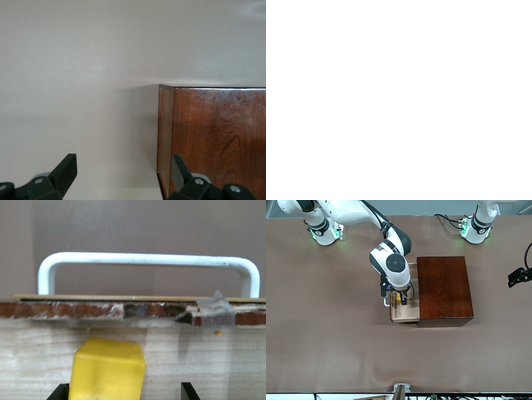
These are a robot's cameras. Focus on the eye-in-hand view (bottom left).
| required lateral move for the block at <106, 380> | left |
